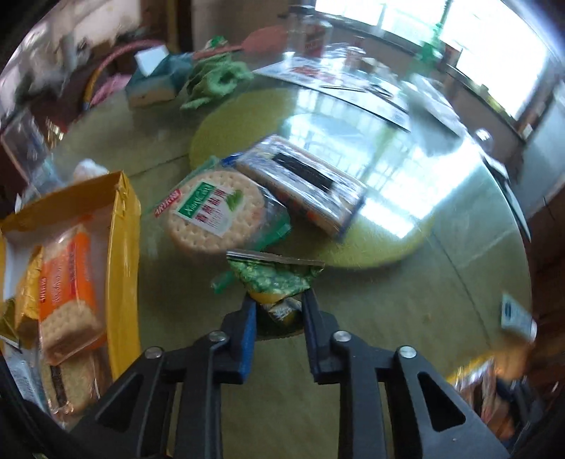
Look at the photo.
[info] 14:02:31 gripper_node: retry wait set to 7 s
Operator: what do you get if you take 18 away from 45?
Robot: 45 minus 18 is 27.
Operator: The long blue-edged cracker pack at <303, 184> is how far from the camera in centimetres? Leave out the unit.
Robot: 17
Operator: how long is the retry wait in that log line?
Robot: 7 s
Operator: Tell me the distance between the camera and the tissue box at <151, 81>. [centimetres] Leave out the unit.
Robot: 22
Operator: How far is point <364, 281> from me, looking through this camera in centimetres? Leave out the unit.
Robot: 19
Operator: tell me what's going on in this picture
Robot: a black two-fingered gripper is at a small green packet, with snack packs and a yellow box of more snacks around it.
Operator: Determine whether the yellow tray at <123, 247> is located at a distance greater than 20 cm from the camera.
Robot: No.
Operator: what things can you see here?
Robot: there are some packs of crackers, a small green packet, a yellow box with more snacks in it, a tissue box, a green cloth and a black gripper.
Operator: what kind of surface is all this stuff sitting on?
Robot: it's on a shiny, greenish glass-looking table near a bright window.
